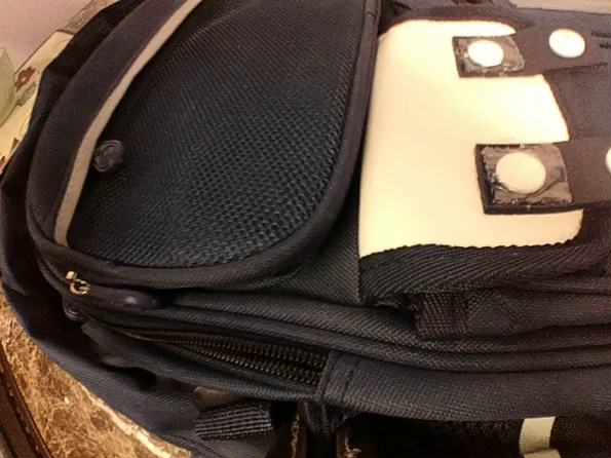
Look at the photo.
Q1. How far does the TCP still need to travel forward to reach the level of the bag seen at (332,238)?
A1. 1.0 inches.

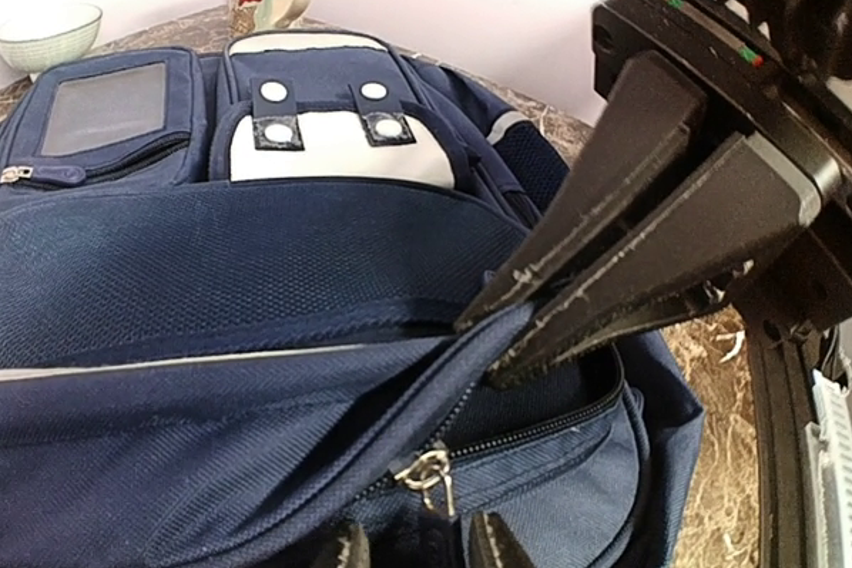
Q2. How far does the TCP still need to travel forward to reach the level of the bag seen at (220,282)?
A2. 2.4 inches.

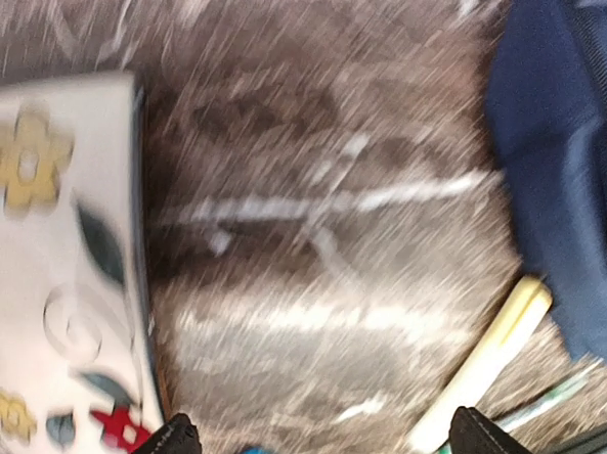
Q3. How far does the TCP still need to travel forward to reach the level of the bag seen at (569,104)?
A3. 2.2 inches.

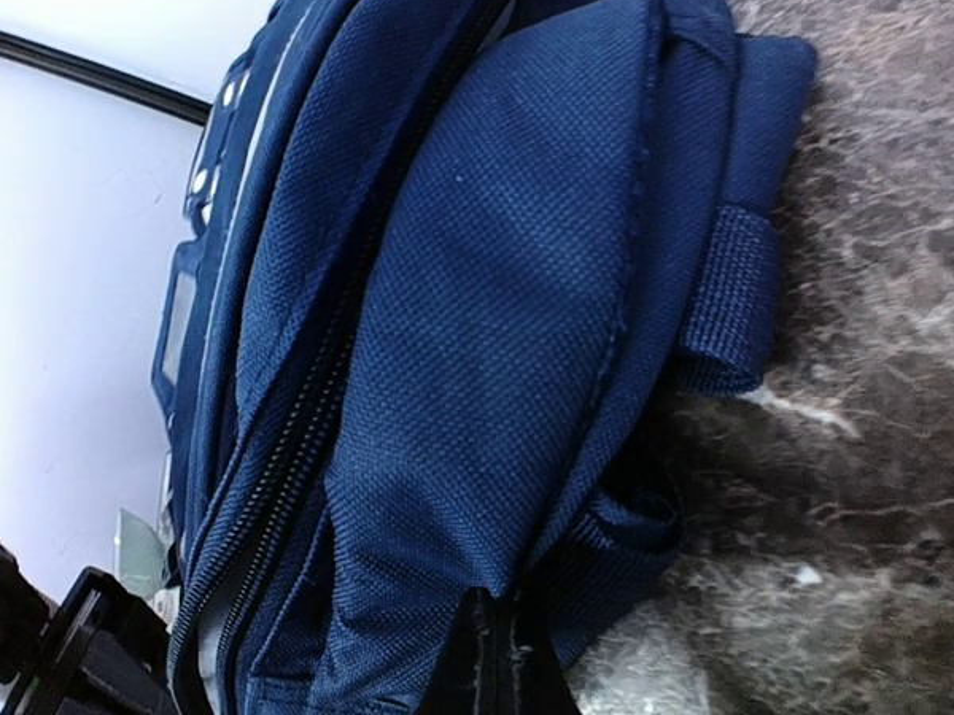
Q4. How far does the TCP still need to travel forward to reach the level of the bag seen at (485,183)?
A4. 0.8 inches.

